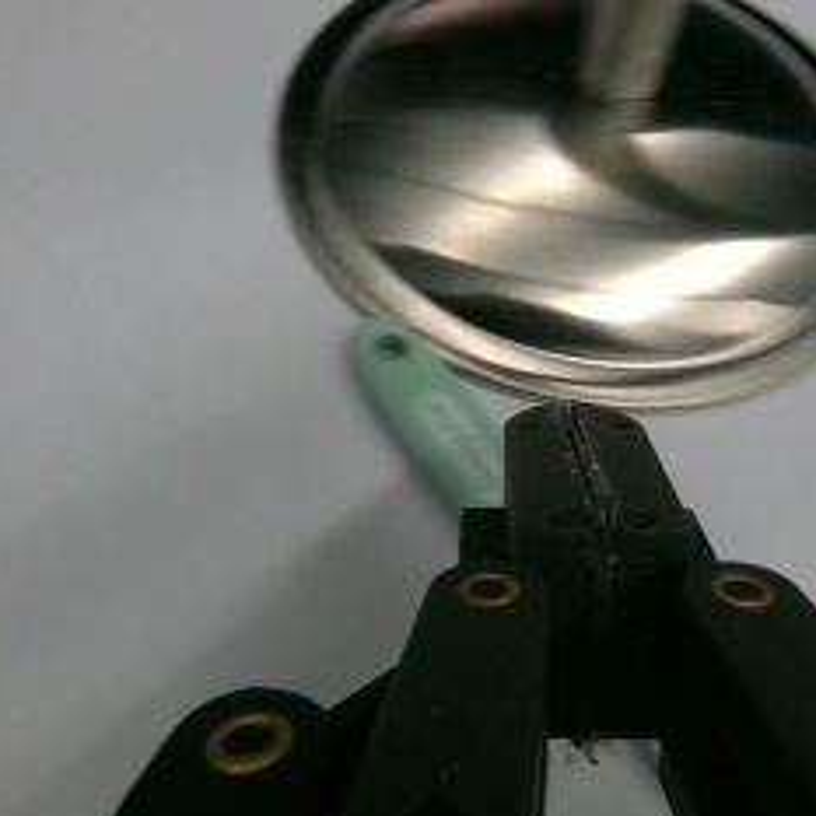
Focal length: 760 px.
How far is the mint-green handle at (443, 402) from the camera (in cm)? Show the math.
True size ≈ 1.8 cm
Edge pixels: (398, 439), (469, 382)
Size in pixels = √((469 - 398)² + (439 - 382)²) = 91 px
Depth = focal length · true size / size in pixels = 760 · 1.8 / 91 = 15.0 cm
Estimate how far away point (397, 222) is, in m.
0.164
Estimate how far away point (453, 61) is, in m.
0.187
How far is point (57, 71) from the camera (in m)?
0.184
